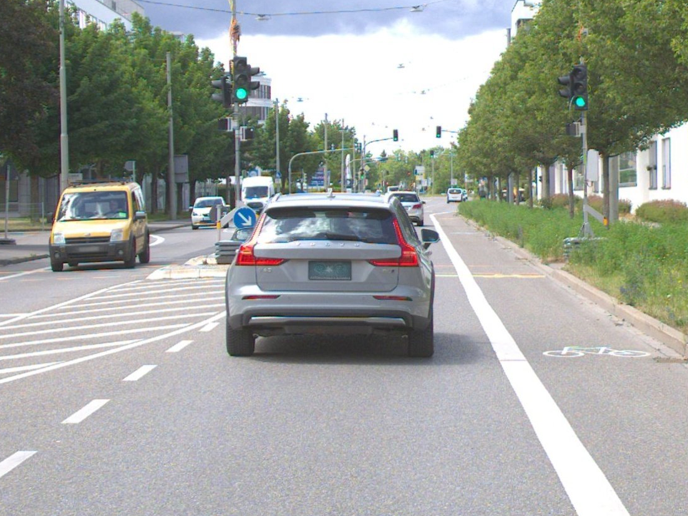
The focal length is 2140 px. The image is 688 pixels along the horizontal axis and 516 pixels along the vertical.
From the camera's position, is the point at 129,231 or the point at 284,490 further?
the point at 129,231

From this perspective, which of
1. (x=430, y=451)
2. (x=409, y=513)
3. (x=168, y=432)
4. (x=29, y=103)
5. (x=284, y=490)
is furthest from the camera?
(x=29, y=103)

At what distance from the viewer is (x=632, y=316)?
25.3 meters

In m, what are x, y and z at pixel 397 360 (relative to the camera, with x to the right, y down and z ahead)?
(0.47, 0.90, 18.79)

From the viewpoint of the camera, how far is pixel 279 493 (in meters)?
10.9

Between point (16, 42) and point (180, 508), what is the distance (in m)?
54.6

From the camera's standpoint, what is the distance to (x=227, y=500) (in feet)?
34.8

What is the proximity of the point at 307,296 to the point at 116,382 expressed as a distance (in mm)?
2008

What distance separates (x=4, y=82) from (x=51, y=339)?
4385 cm

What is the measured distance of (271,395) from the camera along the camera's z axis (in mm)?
15702

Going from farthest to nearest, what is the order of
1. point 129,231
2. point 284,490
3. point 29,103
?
point 29,103
point 129,231
point 284,490

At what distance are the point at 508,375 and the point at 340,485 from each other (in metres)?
6.38

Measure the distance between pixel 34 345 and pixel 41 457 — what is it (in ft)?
28.8

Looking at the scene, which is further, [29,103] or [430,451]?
[29,103]

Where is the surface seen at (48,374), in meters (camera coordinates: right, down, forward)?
(-2.41, 0.94, 17.58)

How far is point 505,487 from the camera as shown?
36.0 ft

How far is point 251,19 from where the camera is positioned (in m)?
43.1

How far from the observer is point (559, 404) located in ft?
49.7

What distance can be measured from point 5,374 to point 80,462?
5877mm

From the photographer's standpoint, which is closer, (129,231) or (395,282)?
(395,282)

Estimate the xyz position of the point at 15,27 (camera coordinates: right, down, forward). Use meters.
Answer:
(-9.63, -6.72, 63.14)

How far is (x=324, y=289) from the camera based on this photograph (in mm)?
17924

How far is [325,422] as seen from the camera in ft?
45.6
